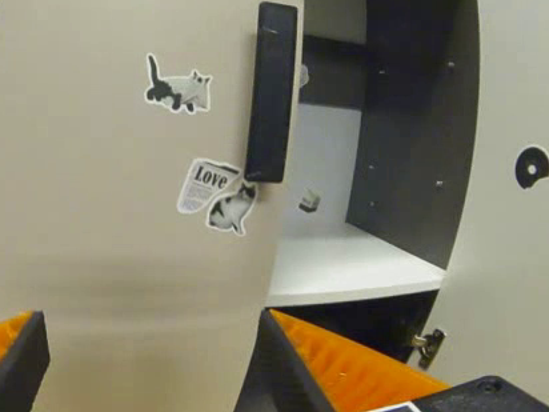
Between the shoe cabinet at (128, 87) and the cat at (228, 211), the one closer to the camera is the shoe cabinet.
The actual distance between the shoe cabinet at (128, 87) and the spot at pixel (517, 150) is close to 35.3 centimetres.
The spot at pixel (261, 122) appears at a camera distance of 27.9 centimetres.
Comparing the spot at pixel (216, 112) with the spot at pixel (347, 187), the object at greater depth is the spot at pixel (347, 187).
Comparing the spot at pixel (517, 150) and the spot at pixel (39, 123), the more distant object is the spot at pixel (517, 150).
